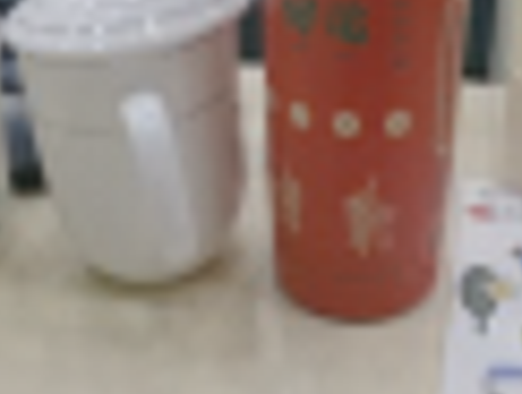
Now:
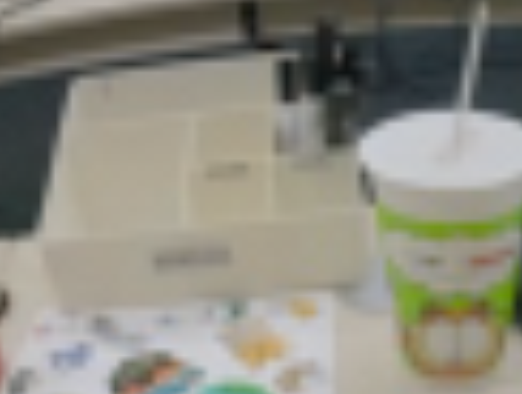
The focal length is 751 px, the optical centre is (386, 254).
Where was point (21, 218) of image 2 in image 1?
hidden
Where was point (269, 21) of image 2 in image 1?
out of view
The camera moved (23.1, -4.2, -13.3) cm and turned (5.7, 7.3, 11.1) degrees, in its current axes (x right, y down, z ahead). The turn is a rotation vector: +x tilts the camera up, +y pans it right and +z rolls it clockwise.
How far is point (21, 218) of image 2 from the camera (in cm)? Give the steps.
Same point in image 1: hidden, so can't triangulate
Estimated depth ≈ 188.4 cm
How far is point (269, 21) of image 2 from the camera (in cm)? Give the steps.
Same point in image 1: out of view, so can't triangulate
Estimated depth ≈ 145.5 cm
